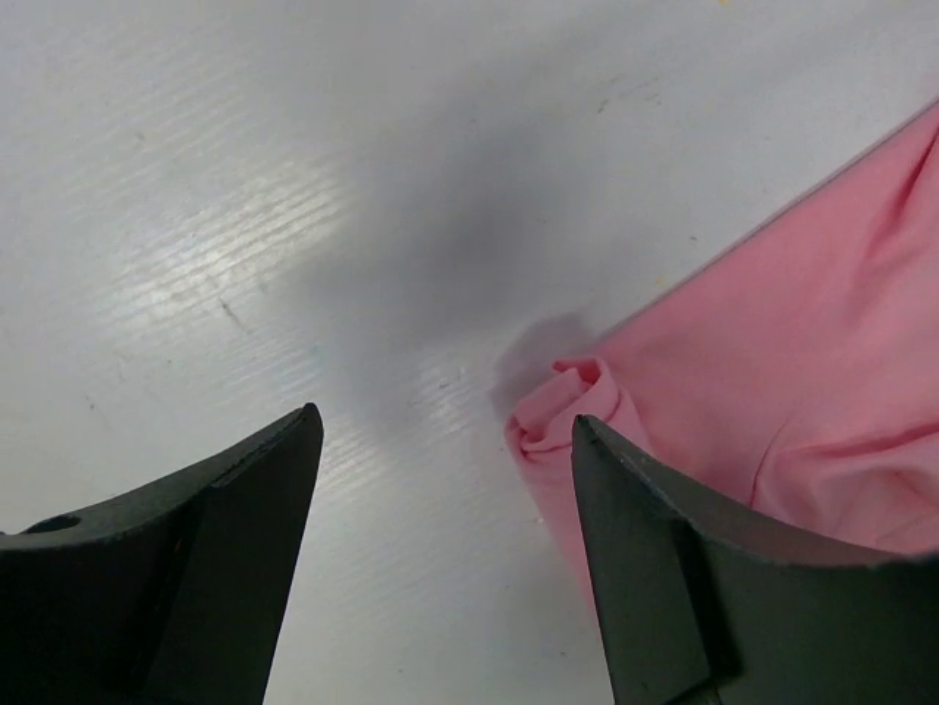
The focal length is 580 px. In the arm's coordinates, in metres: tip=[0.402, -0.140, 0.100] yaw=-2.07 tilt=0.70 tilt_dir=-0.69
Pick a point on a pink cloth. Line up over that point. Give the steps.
Pink cloth: pixel (781, 378)
Spot straight below the gripper: (420, 356)
Error right in the picture ≈ 0.163 m
Error up in the picture ≈ -0.013 m
Picture right, in the arm's axes = (cos(yaw), sin(yaw)) = (cos(-2.07), sin(-2.07)) = (-0.479, -0.878)
Picture up, in the arm's axes = (-sin(yaw), cos(yaw)) = (0.878, -0.479)
Move = error right × picture right + error up × picture up = 0.163 × (-0.479, -0.878) + (-0.013) × (0.878, -0.479) = (-0.089, -0.137) m
New position = tip + move = (0.402, -0.140) + (-0.089, -0.137) = (0.313, -0.277) m
Distance to move = √((-0.089)² + (-0.137)²) = 0.163 m
Lined up before the move (within 0.02 m)? 0.163 ≥ 0.02, so no
